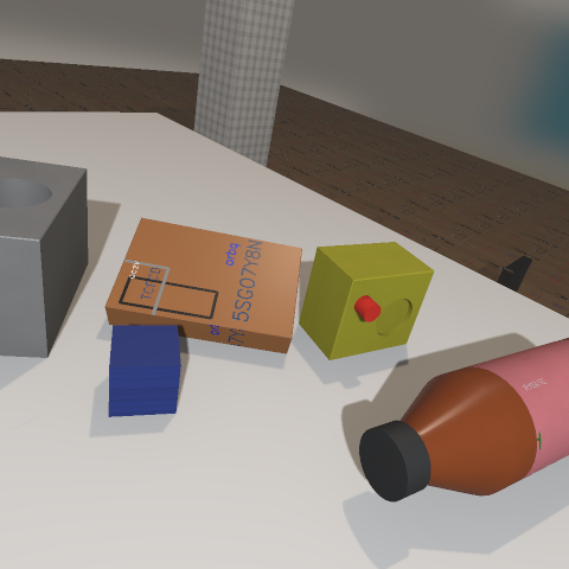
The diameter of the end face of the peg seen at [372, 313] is 1.2 cm.
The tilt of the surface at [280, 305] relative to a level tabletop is 23°.
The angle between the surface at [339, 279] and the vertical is 0°.
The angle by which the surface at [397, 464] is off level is 89°.
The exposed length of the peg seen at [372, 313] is 1.0 cm.
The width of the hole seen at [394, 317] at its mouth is 2.9 cm.
